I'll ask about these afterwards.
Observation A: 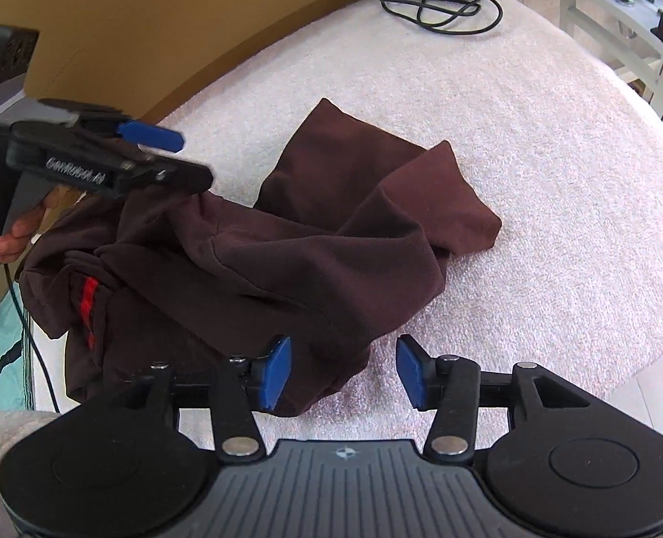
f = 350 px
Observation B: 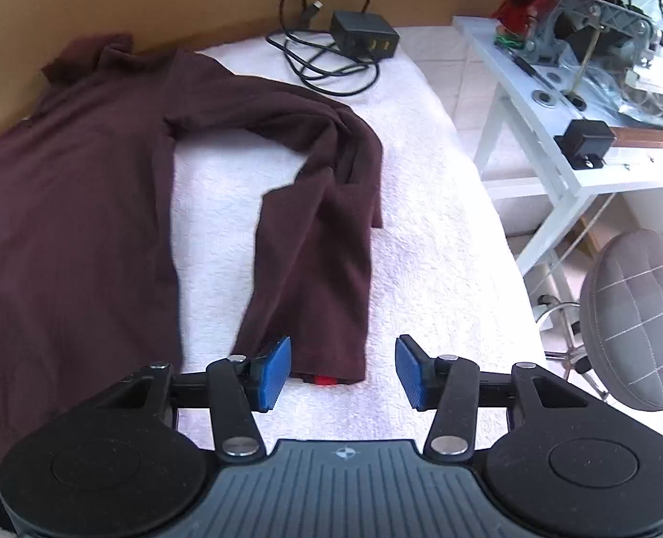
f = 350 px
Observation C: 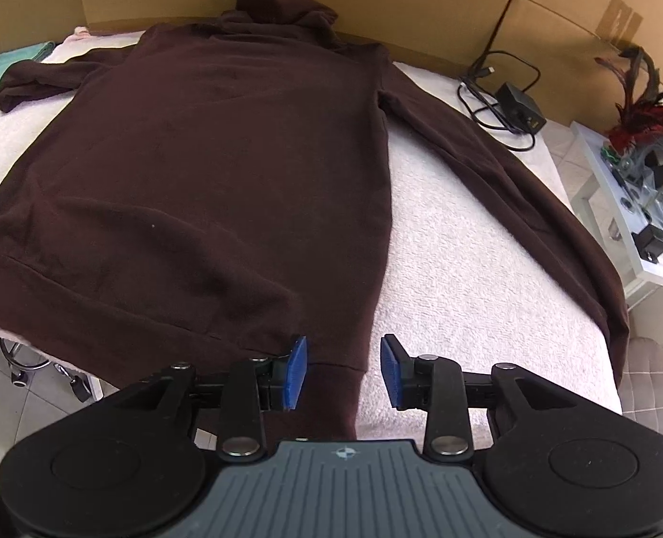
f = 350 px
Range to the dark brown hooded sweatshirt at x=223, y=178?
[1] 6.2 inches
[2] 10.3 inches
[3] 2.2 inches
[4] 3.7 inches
2
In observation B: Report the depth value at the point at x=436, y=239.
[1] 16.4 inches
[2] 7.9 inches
2
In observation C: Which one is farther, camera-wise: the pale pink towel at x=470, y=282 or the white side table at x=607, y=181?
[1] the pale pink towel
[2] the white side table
2
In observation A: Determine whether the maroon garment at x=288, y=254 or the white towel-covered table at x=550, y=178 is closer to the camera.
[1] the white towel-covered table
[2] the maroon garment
2
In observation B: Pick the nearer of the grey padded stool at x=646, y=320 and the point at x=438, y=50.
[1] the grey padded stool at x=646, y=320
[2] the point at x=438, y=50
1
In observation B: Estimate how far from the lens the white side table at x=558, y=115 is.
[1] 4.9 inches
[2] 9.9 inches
2
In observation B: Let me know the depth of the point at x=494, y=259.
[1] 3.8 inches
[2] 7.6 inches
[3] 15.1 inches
2
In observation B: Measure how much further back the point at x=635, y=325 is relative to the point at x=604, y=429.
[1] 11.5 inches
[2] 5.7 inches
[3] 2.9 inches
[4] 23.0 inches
1
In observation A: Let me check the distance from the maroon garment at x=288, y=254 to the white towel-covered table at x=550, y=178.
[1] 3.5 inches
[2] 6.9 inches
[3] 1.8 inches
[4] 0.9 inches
2
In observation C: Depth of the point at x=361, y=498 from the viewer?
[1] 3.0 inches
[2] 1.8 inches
2
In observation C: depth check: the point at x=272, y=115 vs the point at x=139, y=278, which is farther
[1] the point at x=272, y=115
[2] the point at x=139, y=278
1
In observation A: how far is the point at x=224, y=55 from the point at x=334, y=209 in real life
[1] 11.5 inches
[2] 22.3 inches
1
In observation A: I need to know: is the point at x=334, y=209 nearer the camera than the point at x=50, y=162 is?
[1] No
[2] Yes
1
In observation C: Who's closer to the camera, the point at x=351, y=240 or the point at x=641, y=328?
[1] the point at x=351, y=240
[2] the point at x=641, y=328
1
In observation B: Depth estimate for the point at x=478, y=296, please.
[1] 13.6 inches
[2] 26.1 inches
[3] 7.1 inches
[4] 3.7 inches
3
